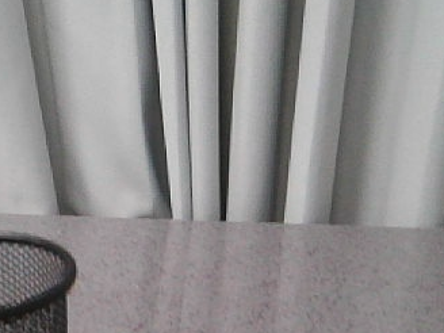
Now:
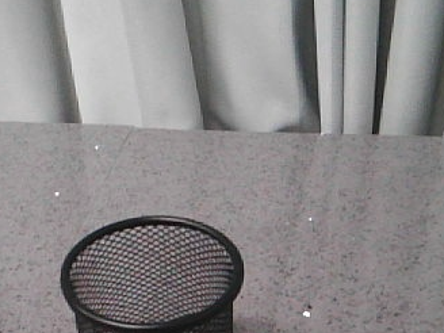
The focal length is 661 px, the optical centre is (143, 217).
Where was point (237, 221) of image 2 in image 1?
[87, 286]
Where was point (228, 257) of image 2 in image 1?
[61, 264]
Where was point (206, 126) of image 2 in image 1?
[61, 213]
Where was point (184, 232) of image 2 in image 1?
[17, 248]
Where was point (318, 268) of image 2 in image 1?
[166, 324]
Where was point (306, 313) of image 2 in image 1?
out of view
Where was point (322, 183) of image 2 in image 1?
[172, 256]
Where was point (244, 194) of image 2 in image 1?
[95, 265]
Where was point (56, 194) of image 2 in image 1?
out of view
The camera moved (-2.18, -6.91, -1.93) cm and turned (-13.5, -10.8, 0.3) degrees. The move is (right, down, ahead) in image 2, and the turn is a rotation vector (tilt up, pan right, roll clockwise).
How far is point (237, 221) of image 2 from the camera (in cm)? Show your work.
Same point in image 1: (87, 286)
Lens distortion: small
Without the rotation = (87, 286) rotated by (13.5, 10.8, -0.3) degrees = (213, 129)
Parallax in y = 129 - 221 = -92 px
Pixels from centre = 129 - 217 = -88 px
Depth = (focal length × move down - pixels from centre × move ahead) / parallax = (661 × (-6.91) - (-88) × (-1.93)) / (-92) = (-4567.51 - 169.84) / (-92) = -4737.35 / (-92) = 51.5 cm
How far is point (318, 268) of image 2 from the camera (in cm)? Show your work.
Same point in image 1: (166, 324)
Lens distortion: small
Without the rotation = (166, 324) rotated by (13.5, 10.8, -0.3) degrees = (293, 167)
Parallax in y = 167 - 268 = -101 px
Pixels from centre = 167 - 217 = -50 px
Depth = (focal length × move down - pixels from centre × move ahead) / parallax = (661 × (-6.91) - (-50) × (-1.93)) / (-101) = (-4567.51 - 96.5) / (-101) = -4664.01 / (-101) = 46.2 cm
